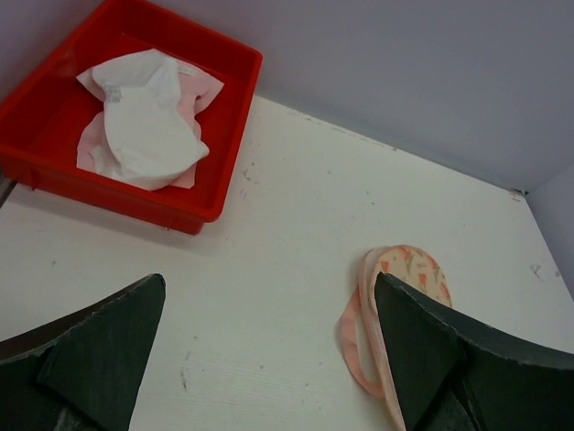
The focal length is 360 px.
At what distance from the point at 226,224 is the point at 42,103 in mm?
306

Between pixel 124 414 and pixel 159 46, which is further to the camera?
pixel 159 46

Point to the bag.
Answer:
[398,270]

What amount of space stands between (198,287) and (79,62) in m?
0.414

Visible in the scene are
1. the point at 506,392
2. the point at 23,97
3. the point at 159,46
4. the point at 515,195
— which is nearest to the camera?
the point at 506,392

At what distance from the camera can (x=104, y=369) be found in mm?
97

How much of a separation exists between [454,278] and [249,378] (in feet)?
1.508

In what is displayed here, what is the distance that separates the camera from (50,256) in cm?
43.8

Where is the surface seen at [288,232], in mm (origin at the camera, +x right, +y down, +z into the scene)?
(3, 28, 600)

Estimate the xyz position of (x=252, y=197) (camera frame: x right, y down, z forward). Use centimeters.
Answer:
(-5.9, -3.0, 61.4)

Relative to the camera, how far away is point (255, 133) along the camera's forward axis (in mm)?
710

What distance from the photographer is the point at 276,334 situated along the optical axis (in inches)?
19.32

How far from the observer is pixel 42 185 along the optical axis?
18.50 inches

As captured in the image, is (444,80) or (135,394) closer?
(135,394)

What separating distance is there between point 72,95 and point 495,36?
78.5 cm

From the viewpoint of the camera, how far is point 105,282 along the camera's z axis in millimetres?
444

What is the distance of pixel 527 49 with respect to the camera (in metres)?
0.713

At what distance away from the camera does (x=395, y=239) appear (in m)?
0.690
